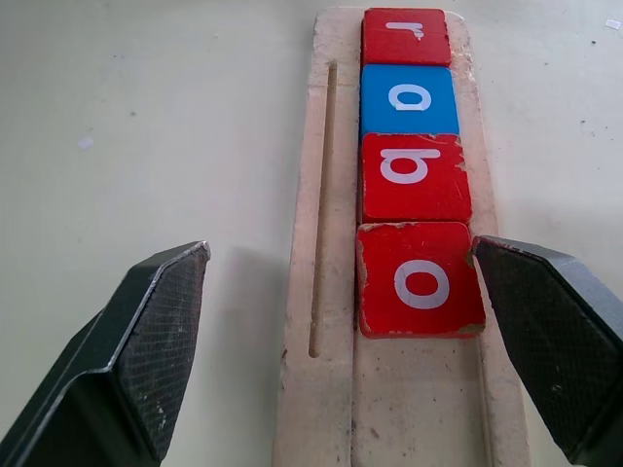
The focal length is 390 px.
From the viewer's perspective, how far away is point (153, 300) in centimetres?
6.6

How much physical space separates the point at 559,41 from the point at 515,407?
0.471 feet

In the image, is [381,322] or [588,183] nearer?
[381,322]

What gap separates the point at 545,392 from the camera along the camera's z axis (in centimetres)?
7.0

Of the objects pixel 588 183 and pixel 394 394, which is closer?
pixel 394 394

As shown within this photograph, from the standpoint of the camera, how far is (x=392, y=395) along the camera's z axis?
3.80 inches

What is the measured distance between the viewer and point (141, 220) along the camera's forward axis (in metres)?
0.12

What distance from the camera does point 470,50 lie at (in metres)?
0.14

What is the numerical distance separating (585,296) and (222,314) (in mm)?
85

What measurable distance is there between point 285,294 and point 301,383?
0.082ft

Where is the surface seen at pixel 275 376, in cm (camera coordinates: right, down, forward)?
(-0.8, 3.8, 10.2)

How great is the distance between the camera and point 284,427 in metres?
0.09

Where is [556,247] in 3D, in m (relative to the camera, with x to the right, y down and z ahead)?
(0.076, 0.004, 0.115)

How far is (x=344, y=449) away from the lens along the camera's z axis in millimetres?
92

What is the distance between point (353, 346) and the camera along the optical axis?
0.334 feet

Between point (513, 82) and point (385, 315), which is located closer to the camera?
point (385, 315)

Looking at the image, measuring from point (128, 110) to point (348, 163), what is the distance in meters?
0.09

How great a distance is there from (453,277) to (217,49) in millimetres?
127

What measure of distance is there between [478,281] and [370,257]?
0.094ft

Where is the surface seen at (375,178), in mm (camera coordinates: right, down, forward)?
(20, -16, 113)

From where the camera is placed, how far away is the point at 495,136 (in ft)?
0.44
